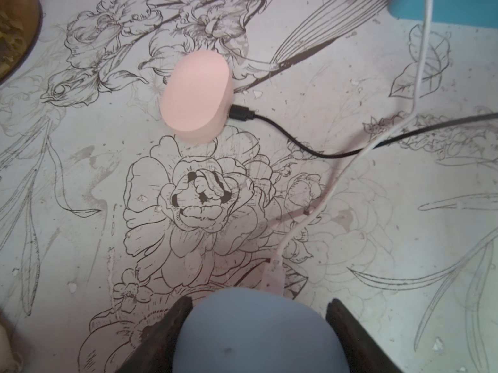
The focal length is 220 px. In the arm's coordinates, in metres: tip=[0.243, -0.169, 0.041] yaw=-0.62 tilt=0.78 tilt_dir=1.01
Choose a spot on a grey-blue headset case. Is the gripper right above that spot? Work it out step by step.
Grey-blue headset case: at (259, 343)
Where the gripper would land: (260, 310)
Offset right in the picture: about 0.002 m
Offset up in the picture: about -0.004 m
Picture right, in the arm's axes = (cos(yaw), sin(yaw)) = (cos(-0.62), sin(-0.62)) = (0.814, -0.581)
Picture up, in the arm's axes = (-sin(yaw), cos(yaw)) = (0.581, 0.814)
Move = offset right * picture right + offset up * picture up = 0.002 * (0.814, -0.581) + (-0.004) * (0.581, 0.814) = (-0.001, -0.004) m
Target = tip + move = (0.243, -0.169) + (-0.001, -0.004) = (0.242, -0.173) m
Distance to move = sqrt((-0.001)^2 + (-0.004)^2) = 0.004 m
Lined up (within 0.02 m)? 0.004 < 0.02, so yes
